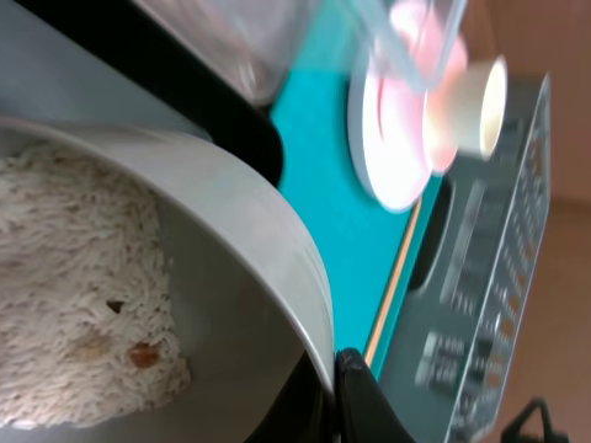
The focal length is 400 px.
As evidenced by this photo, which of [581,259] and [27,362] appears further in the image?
[581,259]

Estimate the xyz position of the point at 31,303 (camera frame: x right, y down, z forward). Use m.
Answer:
(-0.076, 0.024, 0.121)

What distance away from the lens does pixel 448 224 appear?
475 millimetres

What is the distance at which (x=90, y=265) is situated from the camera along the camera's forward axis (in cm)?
12.7

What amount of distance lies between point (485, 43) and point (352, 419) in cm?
65.5

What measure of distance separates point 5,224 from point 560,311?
3.564ft

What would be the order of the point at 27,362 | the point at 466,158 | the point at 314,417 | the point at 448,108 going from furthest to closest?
the point at 466,158 > the point at 448,108 > the point at 27,362 > the point at 314,417

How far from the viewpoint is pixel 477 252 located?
451 millimetres

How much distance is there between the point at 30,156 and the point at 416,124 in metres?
0.270

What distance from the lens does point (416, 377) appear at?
17.29 inches

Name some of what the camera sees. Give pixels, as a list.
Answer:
- bowl (233, 234)

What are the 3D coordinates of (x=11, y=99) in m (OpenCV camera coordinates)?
(-0.097, -0.042, 0.146)

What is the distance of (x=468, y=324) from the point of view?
1.414ft

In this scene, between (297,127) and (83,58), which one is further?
(297,127)

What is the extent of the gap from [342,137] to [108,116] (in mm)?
183

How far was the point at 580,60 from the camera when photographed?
1.905ft

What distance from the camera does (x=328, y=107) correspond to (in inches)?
11.47

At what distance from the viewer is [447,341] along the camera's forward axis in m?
0.436
